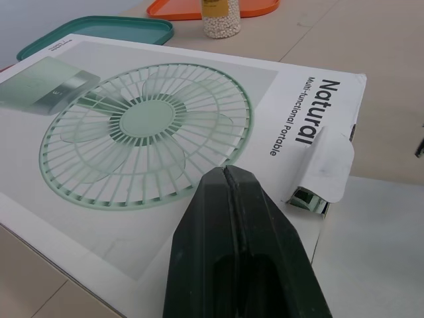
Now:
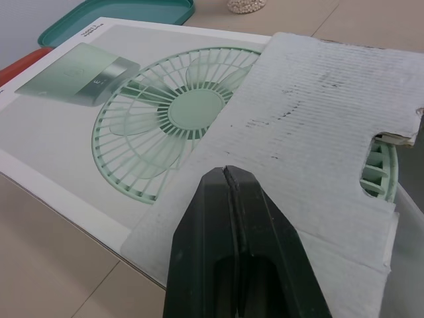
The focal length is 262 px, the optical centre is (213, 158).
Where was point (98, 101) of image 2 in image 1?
[54, 110]
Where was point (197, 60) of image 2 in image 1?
[155, 74]
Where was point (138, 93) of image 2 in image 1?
[94, 103]
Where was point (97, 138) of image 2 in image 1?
[46, 145]
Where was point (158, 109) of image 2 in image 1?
[111, 118]
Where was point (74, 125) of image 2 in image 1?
[26, 133]
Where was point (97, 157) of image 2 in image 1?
[43, 163]
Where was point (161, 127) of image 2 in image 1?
[111, 135]
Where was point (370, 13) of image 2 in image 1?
[331, 42]
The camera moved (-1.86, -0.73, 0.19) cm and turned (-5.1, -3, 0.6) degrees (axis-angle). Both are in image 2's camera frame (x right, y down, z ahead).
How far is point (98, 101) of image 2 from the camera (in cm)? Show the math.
In image 1: (54, 110)
Lens distortion: small
Corrected for the turn = (54, 110) rotated by (5.1, 3, -0.6) degrees = (69, 89)
Shift in x = 69 - 98 = -29 px
Pixels from centre = 69 - 213 = -144 px
Depth = (focal length × move right - pixels from centre × move ahead) / shift = (262 × (-1.86) - (-144) × 0.19) / (-29) = (-487.32 - (-27.36)) / (-29) = -459.96 / (-29) = 15.9 cm
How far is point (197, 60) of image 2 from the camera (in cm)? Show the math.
In image 1: (155, 74)
Lens distortion: small
Corrected for the turn = (155, 74) rotated by (5.1, 3, -0.6) degrees = (167, 49)
Shift in x = 167 - 197 = -30 px
Pixels from centre = 167 - 213 = -46 px
Depth = (focal length × move right - pixels from centre × move ahead) / shift = (262 × (-1.86) - (-46) × 0.19) / (-30) = (-487.32 - (-8.74)) / (-30) = -478.58 / (-30) = 16.0 cm
